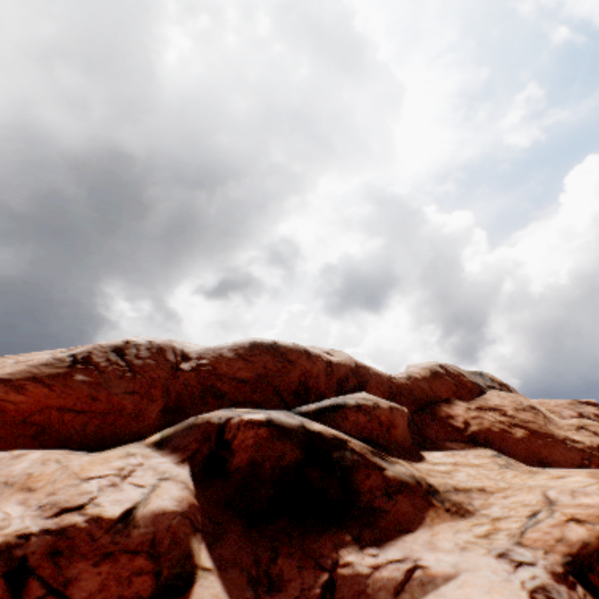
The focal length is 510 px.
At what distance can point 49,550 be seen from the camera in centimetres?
1393

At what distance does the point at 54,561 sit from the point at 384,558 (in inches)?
372

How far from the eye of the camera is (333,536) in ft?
53.6

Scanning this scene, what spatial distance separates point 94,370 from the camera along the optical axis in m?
24.5

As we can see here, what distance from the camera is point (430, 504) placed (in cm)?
1819

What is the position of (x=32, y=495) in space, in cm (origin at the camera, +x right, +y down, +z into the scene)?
(-805, 614, 1599)

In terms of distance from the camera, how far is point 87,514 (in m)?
15.0

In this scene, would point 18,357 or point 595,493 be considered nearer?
point 595,493

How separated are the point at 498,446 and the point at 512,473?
6.03 m

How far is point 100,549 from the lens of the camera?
14.2m

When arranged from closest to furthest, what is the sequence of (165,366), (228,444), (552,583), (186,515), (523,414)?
(552,583) → (186,515) → (228,444) → (165,366) → (523,414)

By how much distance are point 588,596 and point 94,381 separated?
21.2m

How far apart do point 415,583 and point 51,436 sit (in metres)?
16.9

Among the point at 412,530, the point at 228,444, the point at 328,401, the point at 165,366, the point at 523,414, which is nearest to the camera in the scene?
the point at 412,530

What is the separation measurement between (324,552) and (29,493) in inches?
365

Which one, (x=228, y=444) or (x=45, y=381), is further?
(x=45, y=381)

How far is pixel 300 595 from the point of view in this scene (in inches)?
551

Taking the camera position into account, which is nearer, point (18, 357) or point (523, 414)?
point (18, 357)

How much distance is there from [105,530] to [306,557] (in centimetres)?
603

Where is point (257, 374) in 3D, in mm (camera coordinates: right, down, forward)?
(-1988, 4006, 25599)

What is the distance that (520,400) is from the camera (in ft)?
107

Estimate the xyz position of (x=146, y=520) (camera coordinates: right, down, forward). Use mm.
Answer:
(-4445, 6647, 14949)

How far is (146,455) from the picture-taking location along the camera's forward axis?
19731mm
